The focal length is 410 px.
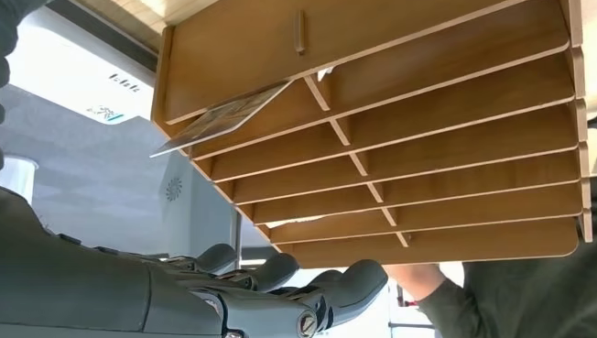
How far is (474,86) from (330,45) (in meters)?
0.070

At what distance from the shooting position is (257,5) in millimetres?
220

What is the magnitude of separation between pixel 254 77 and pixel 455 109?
0.098 m

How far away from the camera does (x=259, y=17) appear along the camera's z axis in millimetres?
216

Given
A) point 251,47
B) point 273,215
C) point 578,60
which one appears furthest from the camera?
point 273,215

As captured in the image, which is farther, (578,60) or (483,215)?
(483,215)

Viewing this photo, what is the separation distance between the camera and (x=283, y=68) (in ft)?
0.648

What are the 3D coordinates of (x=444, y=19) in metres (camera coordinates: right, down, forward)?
(0.054, -0.056, 0.159)

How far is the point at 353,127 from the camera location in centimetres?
22.6

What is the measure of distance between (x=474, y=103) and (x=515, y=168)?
0.056 metres

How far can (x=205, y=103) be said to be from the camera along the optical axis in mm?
224

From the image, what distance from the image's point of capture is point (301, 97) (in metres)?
0.223

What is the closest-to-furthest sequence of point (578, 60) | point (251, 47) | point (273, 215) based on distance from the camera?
point (578, 60), point (251, 47), point (273, 215)

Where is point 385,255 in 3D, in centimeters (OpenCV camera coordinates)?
(6.4, 6.4, 30.9)

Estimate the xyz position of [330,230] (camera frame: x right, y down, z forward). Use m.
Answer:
(0.023, 0.046, 0.310)

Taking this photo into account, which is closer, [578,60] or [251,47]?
[578,60]

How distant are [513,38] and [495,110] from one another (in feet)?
0.105

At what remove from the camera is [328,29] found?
0.188 m

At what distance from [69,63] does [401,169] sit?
212 millimetres

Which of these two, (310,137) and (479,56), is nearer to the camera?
(479,56)

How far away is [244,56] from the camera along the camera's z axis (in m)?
0.216

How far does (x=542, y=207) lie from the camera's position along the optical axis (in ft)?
0.780

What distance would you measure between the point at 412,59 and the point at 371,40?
1.04 inches
